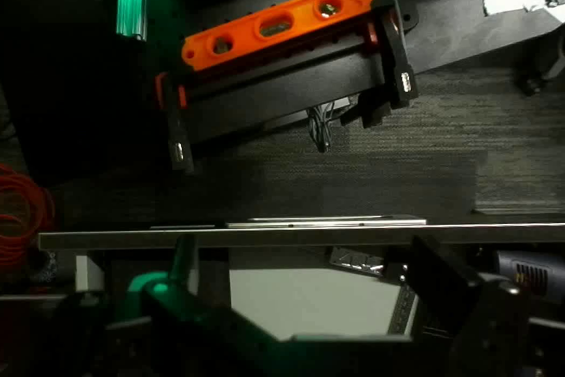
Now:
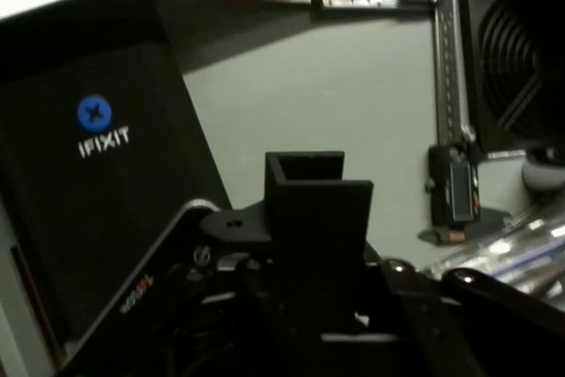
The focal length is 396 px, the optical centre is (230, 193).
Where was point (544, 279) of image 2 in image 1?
out of view
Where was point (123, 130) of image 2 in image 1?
hidden
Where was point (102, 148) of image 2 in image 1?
hidden
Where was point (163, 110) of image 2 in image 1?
[211, 295]
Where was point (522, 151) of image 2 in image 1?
out of view
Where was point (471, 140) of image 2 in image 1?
hidden
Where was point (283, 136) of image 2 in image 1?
[280, 324]
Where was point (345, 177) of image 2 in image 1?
hidden
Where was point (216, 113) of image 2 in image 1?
[244, 295]
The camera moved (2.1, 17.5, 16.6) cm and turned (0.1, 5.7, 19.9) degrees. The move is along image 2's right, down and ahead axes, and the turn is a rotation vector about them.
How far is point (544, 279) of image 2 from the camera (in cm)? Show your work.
In image 1: out of view, so can't triangulate
Estimated depth ~ 26.3 cm
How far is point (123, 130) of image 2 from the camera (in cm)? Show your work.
In image 1: hidden, so can't triangulate
Estimated depth ~ 25.8 cm
